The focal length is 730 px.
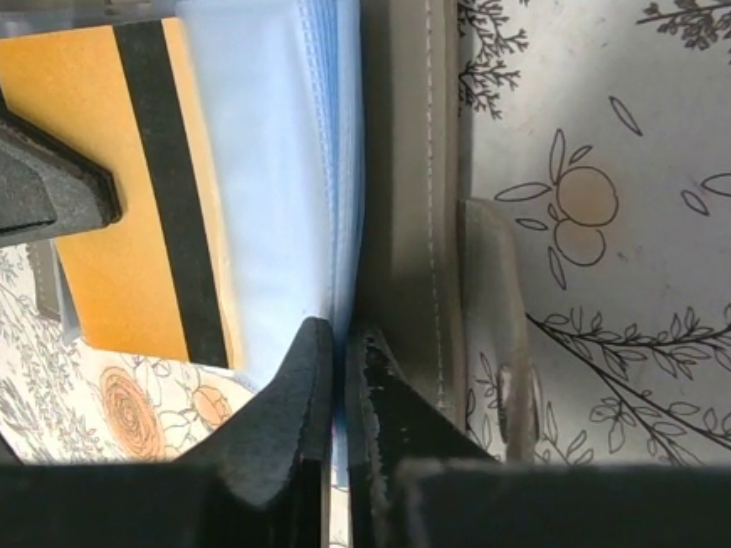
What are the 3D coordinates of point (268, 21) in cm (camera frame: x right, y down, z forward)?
(-1.8, -4.5, 12.8)

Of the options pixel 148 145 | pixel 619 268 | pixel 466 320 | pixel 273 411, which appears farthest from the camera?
pixel 148 145

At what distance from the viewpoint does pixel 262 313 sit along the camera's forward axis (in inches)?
6.47

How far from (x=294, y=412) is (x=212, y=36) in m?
0.082

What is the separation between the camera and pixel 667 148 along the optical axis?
10.3 cm

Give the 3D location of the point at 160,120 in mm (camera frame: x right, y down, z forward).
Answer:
(-45, -34, 158)

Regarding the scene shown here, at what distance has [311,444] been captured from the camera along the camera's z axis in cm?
8.4

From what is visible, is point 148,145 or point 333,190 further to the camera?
point 148,145

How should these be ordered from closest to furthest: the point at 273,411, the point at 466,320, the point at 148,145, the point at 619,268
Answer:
the point at 273,411, the point at 619,268, the point at 466,320, the point at 148,145

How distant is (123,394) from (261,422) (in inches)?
7.08

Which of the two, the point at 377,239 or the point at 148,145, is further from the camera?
the point at 148,145

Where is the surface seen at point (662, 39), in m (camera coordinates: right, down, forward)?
(0.040, -0.032, 0.098)

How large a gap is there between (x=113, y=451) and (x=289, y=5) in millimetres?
207

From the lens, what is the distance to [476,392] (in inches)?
5.56

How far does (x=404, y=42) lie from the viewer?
0.394 feet

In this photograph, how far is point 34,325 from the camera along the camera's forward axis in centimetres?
29.1

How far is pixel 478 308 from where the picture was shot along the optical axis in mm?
133

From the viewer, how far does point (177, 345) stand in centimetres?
18.8

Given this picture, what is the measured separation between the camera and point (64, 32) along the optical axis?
158 millimetres

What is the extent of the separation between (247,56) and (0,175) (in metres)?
0.078

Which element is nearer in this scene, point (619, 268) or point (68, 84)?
point (619, 268)
